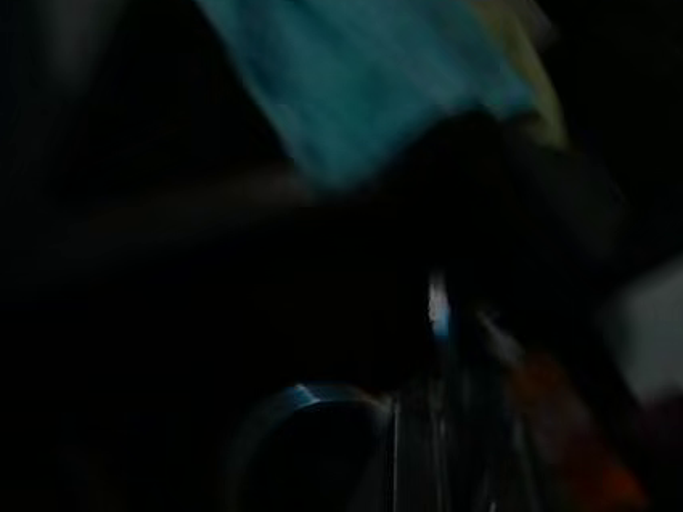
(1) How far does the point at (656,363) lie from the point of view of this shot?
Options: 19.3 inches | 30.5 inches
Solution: 30.5 inches
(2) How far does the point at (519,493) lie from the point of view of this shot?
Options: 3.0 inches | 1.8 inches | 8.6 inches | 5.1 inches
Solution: 3.0 inches
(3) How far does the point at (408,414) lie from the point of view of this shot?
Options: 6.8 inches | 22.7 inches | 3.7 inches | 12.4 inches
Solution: 3.7 inches
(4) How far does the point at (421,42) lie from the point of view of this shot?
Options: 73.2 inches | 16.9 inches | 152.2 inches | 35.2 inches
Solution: 16.9 inches
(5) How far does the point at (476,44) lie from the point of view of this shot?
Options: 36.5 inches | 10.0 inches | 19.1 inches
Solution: 19.1 inches
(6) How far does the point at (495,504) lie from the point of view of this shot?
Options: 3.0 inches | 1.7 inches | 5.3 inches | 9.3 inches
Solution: 3.0 inches
